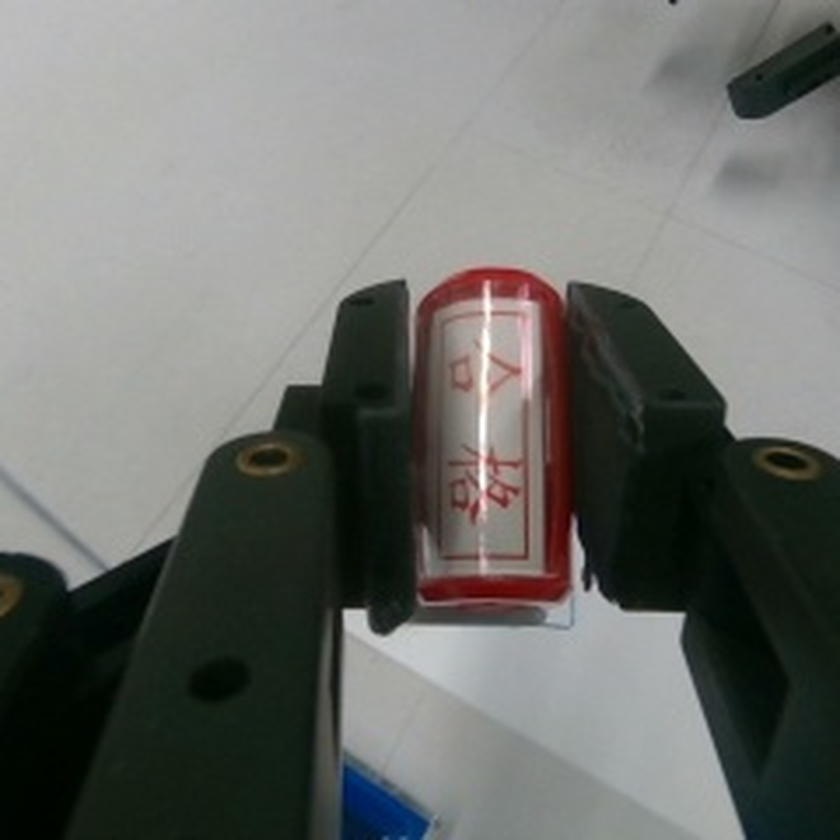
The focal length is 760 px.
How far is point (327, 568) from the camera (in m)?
0.066
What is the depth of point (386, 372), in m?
0.091
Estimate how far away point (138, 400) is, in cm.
24.3
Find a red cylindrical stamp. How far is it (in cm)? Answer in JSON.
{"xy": [488, 372], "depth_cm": 10.5}
